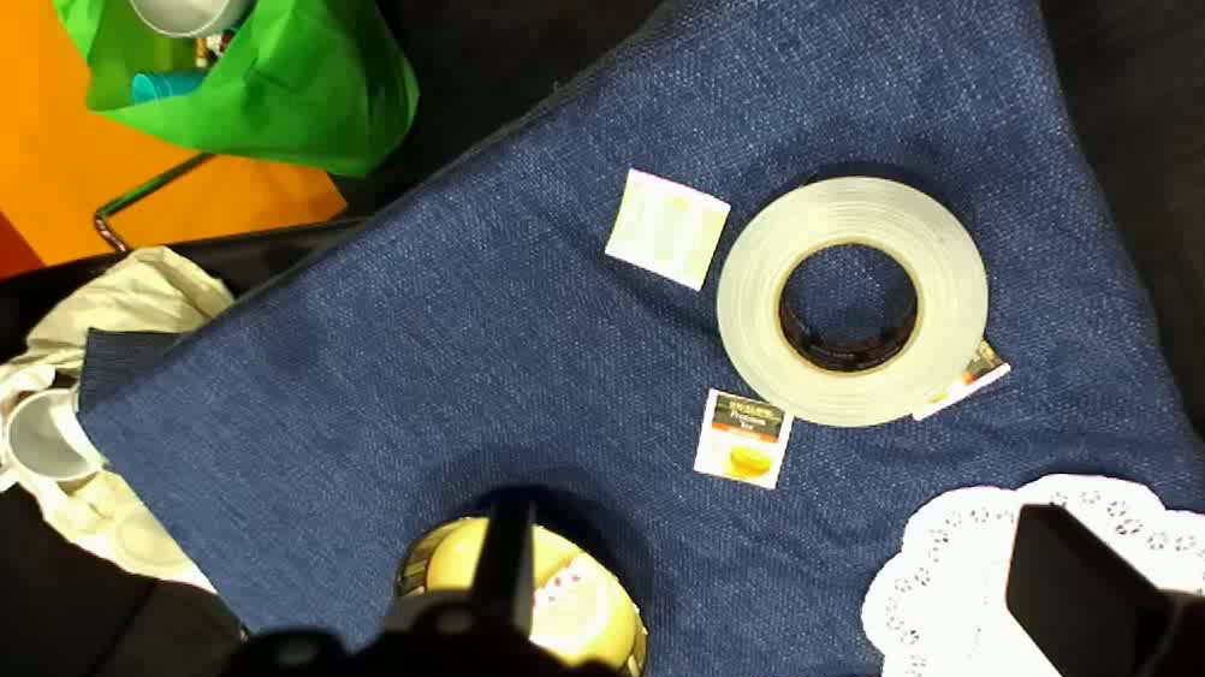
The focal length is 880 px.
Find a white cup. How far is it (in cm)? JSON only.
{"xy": [55, 438], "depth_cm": 85.9}
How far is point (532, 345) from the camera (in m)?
0.60
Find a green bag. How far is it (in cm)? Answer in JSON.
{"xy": [332, 108], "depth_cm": 116.3}
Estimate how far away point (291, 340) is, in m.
0.64
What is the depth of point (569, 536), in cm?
67.0
